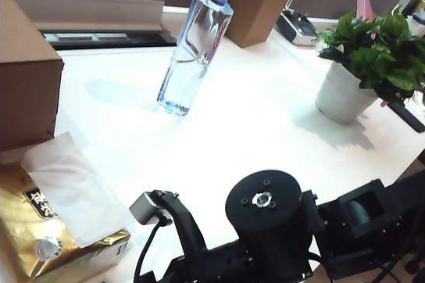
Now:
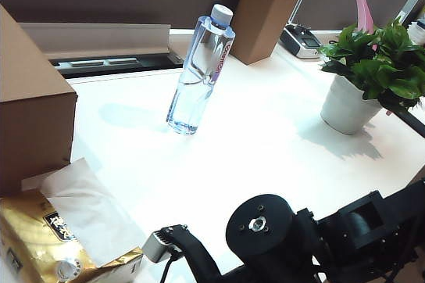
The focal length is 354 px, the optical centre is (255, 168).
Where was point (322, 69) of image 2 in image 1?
[319, 55]
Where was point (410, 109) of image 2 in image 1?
[406, 101]
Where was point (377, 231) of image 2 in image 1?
[378, 221]
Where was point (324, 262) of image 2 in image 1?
[324, 248]
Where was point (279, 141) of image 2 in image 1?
[272, 127]
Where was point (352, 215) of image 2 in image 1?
[352, 203]
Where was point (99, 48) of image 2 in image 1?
[88, 22]
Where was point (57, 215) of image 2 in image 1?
[38, 191]
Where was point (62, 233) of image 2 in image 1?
[43, 210]
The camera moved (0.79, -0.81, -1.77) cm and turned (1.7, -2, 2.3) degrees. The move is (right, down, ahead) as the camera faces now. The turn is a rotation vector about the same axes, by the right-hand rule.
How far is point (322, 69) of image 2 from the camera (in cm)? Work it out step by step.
Same point in image 1: (319, 55)
Lens distortion: small
Without the rotation = (319, 55) rotated by (-1.7, 2, -2.3) degrees = (327, 63)
Parallax in y = 63 - 69 = -6 px, too small to triangulate
Depth: about 86.3 cm
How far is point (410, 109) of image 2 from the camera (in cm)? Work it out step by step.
Same point in image 1: (406, 101)
Lens distortion: small
Without the rotation = (406, 101) rotated by (-1.7, 2, -2.3) degrees = (417, 105)
Parallax in x = 417 - 410 = 7 px, too small to triangulate
Depth: about 132.1 cm
